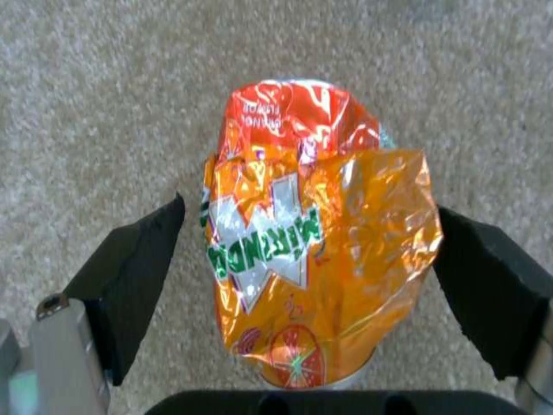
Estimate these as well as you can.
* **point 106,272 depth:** 7.7 cm
